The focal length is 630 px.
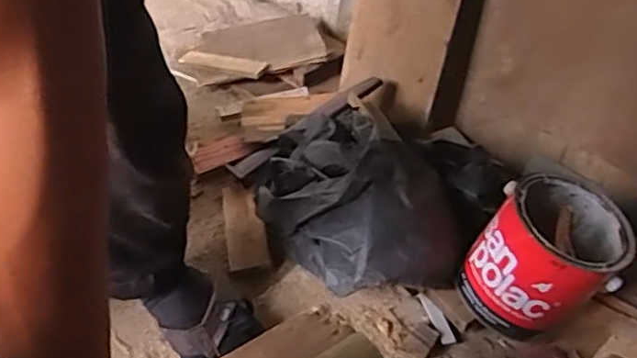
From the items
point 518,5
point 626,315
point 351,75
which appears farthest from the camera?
point 351,75

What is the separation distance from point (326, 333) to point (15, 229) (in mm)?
356

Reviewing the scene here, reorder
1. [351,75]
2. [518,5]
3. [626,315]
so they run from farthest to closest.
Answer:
[351,75]
[518,5]
[626,315]

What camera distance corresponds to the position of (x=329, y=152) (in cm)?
94.4

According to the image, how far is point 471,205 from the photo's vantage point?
0.856 meters

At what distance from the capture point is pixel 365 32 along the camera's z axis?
110.1 cm

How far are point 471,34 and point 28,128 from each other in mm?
927

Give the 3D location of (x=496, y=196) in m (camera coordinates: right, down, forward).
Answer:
(0.240, 0.026, 0.861)

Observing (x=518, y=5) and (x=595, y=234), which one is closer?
(x=595, y=234)

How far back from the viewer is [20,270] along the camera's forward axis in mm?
248

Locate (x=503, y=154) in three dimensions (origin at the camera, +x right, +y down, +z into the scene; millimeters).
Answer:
(309, -38, 1074)

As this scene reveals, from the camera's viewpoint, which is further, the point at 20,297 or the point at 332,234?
the point at 332,234

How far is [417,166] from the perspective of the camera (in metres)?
0.844

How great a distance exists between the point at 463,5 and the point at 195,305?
2.054 ft

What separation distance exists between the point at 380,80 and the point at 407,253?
1.384ft

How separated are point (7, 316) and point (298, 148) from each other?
2.470 feet

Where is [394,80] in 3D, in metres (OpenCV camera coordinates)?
(0.128, -0.164, 1.094)

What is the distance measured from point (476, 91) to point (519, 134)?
101 millimetres

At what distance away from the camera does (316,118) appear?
1021 mm

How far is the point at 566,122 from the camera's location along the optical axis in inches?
40.27

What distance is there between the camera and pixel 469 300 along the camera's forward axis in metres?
0.814

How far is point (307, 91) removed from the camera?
3.970ft

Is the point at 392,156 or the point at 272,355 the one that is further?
the point at 392,156
